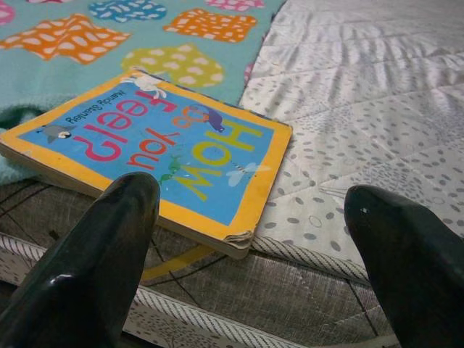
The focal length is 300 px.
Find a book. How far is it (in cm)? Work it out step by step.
Pixel: (213, 154)
Endpoints: (48, 111), (268, 194)
Apparent span = √((268 − 48)² + (194 − 111)²) = 235 px
Actual span ≈ 19.0 cm
Distance from the camera = focal length × actual span / apparent span = 300 × 19.0 / 235 = 24.3 cm
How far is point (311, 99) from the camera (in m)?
0.364
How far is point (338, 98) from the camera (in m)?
0.369
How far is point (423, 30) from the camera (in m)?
0.654
